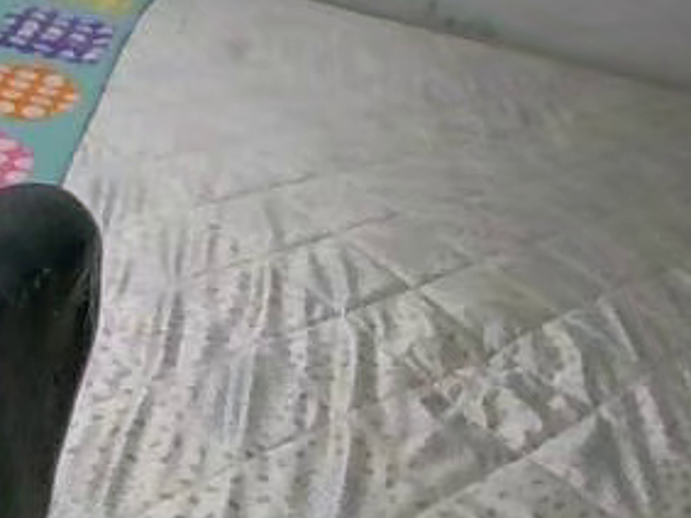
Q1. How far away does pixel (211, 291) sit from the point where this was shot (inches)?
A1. 32.4 in

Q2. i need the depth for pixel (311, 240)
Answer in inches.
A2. 36.7 in

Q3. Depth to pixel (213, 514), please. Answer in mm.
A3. 629 mm

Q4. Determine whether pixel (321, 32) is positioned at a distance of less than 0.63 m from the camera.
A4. No

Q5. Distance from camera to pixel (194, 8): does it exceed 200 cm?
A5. No

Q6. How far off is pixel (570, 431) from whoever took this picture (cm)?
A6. 78.3 cm

